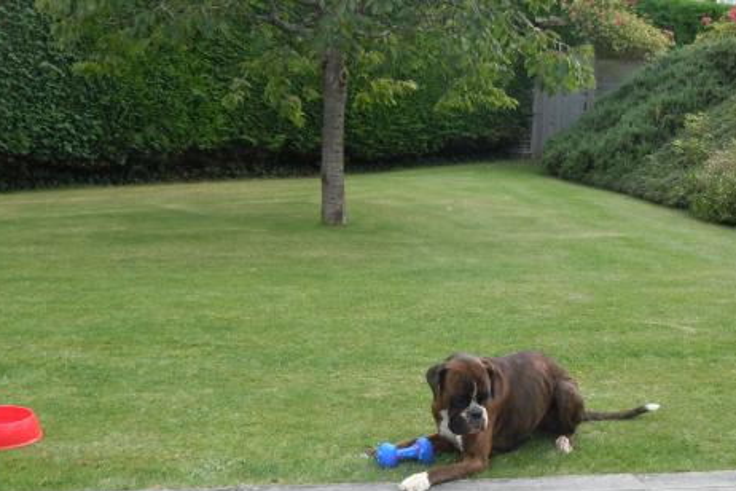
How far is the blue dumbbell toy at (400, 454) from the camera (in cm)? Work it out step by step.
Edge pixels: (374, 455), (433, 449)
Actual span ≈ 28.5 cm
Span in the image = sqrt((433 - 374)^2 + (455 - 449)^2) = 59 px
Focal length ≈ 990 px
Distance from the camera = focal length * actual span / span in the image = 990 * 28.5 / 59 = 478.2 cm
